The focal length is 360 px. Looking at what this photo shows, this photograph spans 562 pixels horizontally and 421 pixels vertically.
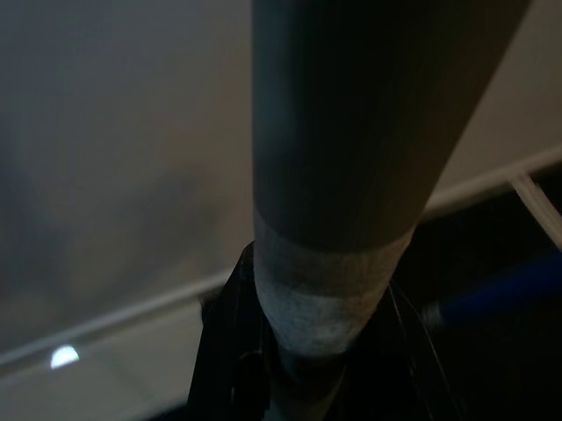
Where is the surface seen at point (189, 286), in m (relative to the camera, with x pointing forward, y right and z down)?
(0.573, -0.152, 0.123)

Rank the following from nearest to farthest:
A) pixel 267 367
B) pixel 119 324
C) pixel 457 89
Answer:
pixel 457 89 → pixel 267 367 → pixel 119 324

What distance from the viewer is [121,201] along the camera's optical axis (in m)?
0.337

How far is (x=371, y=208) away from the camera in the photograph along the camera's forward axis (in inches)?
2.04

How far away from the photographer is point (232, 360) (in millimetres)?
61

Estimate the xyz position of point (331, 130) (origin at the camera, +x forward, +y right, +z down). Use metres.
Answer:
(0.047, 0.006, -0.010)

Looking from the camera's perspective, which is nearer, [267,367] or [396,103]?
[396,103]

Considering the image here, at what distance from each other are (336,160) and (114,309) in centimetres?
57.5

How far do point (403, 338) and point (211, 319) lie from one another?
0.037 meters

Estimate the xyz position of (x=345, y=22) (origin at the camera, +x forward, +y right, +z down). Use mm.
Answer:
(40, 7, -21)

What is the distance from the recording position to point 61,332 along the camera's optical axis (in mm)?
526

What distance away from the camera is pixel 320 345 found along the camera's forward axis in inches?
2.49

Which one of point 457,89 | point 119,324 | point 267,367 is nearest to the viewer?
point 457,89

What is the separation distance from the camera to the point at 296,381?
7.2 cm

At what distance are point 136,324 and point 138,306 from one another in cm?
6.0

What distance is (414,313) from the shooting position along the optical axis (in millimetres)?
70

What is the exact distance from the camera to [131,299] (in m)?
0.530

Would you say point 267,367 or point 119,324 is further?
point 119,324

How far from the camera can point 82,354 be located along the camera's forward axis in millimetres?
584

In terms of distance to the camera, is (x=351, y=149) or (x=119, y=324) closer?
(x=351, y=149)

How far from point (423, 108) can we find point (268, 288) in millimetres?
37

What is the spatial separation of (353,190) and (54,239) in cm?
37.7
